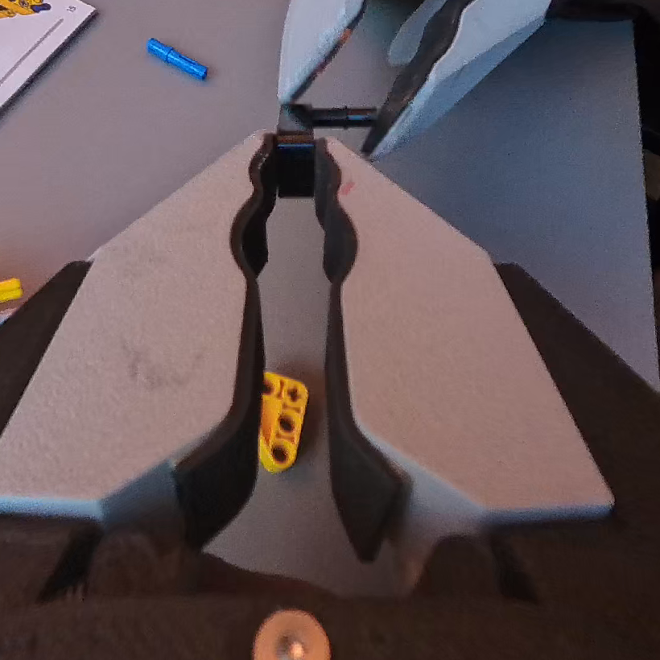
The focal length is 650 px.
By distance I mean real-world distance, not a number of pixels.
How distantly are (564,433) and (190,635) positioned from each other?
43 mm

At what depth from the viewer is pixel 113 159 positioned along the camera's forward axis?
202 mm

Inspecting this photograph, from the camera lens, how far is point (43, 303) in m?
0.087

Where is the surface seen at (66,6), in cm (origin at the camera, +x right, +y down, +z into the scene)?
(-9.8, -11.9, 21.6)

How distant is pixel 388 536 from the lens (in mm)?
81

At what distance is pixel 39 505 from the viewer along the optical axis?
0.221ft

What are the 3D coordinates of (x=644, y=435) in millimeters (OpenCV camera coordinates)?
(34, 10, 76)

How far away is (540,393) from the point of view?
0.262ft

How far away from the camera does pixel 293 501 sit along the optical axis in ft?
0.602

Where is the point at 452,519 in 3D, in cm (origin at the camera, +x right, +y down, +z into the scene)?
(1.2, 1.8, 7.0)

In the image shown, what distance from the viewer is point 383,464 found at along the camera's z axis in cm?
7.3

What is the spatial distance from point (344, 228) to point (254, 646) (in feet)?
0.201

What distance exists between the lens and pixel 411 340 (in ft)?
0.279

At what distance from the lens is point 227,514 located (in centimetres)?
8.1
